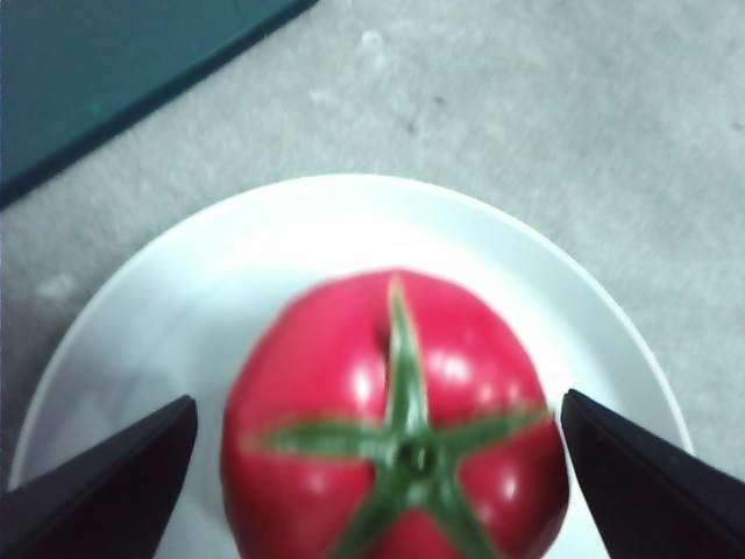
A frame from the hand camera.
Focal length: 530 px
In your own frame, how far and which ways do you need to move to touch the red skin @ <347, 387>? Left by 0.7 cm, up by 1.8 cm, back by 2.0 cm
